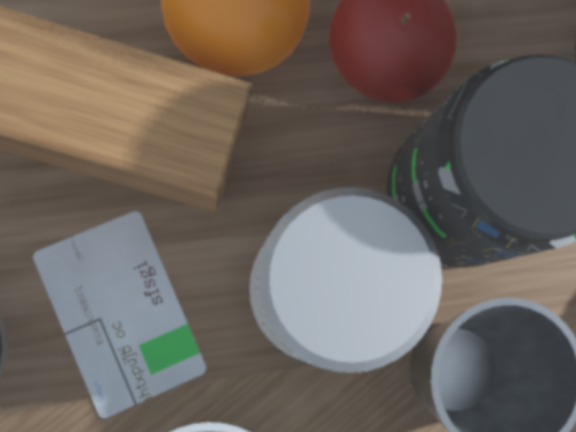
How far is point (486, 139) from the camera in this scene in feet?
1.264

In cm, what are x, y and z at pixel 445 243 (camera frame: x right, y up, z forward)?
(7.0, -1.2, 45.9)

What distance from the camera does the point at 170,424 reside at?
0.510 m

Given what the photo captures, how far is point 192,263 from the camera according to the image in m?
0.518

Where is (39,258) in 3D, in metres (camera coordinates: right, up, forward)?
(-0.118, -0.020, 0.513)

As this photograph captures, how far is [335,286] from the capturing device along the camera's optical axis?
41.1cm

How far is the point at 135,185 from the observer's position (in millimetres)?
504

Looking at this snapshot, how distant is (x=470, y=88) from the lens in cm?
40.4

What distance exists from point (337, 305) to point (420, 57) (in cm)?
13.8

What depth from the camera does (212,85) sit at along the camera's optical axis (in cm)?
46.5

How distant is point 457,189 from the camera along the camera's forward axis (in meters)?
0.399
